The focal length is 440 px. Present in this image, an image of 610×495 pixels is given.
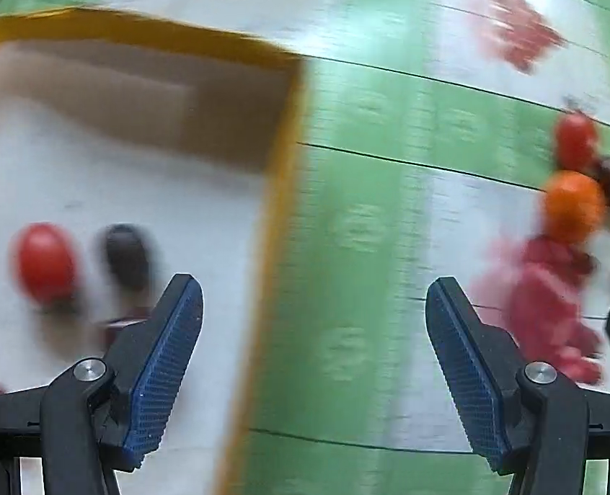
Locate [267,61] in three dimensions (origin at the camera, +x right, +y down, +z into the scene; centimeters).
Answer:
(-1.7, -8.2, 18.5)

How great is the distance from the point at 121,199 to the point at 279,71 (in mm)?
95

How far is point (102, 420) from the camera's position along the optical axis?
7.2 centimetres

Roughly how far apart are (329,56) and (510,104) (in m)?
0.112

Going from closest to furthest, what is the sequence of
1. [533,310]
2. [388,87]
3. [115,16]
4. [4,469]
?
[4,469], [115,16], [533,310], [388,87]

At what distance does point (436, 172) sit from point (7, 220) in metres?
0.219

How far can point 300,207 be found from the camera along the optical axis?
207 mm

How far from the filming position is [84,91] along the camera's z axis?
0.207 meters

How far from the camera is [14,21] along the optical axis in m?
0.182

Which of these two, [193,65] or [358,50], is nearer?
[193,65]

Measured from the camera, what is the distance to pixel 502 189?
217mm

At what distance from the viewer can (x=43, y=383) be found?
0.169 meters

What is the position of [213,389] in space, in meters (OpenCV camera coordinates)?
(-0.038, 0.061, 0.178)

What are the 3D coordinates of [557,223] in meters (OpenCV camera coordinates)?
(0.123, -0.008, 0.192)

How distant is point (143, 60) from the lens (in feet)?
0.660

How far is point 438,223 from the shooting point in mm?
209

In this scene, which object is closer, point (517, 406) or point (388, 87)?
point (517, 406)

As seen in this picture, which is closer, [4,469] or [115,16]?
[4,469]

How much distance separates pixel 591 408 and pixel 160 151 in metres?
0.201

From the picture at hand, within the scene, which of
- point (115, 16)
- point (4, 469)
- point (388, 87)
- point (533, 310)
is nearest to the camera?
point (4, 469)

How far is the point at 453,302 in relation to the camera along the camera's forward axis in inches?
4.13

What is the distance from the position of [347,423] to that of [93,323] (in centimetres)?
11.7

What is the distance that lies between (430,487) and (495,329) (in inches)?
4.59
